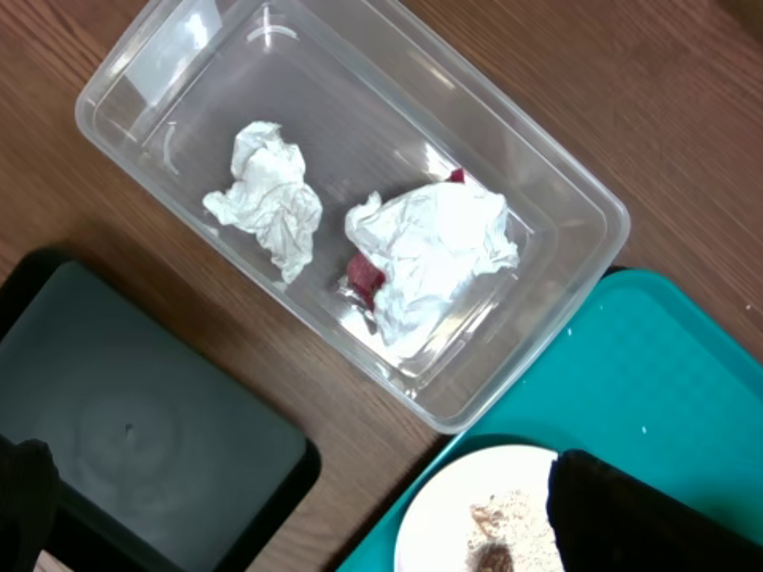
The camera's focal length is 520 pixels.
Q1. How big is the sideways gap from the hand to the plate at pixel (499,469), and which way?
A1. 15.7 cm to the right to line up with the plate at pixel (499,469).

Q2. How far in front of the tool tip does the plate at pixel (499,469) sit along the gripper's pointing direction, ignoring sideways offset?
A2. About 23.9 cm, forward only.

